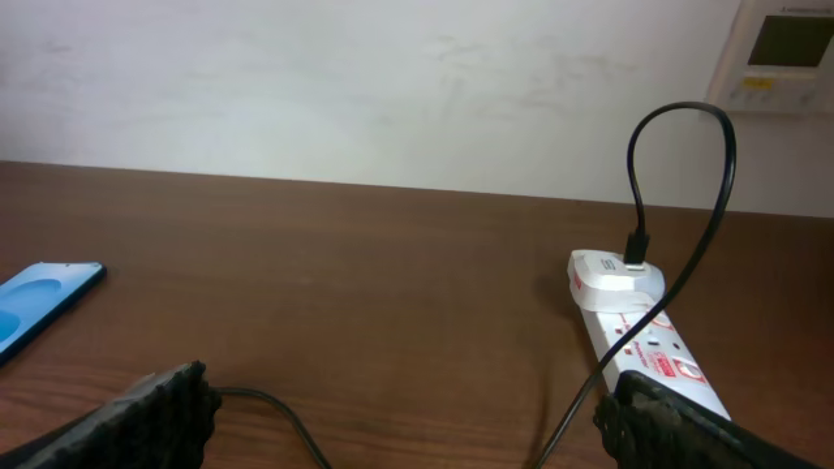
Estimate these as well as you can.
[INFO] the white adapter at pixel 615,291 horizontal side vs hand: right
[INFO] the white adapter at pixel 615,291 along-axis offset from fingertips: 0.22 m
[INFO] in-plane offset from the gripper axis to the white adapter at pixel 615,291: 0.16 m to the right, then 0.11 m down
